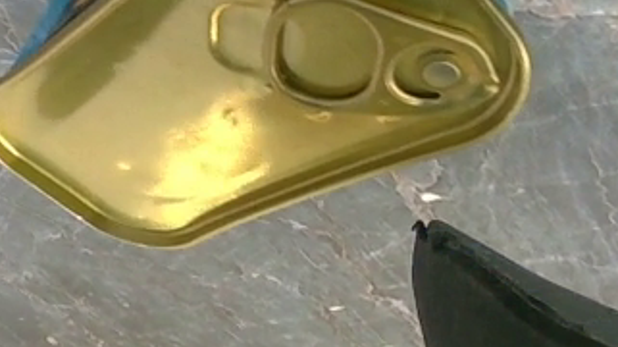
Would the gripper have to move left or right to meet the gold-lidded rectangular tin @ <287, 27>?
Right
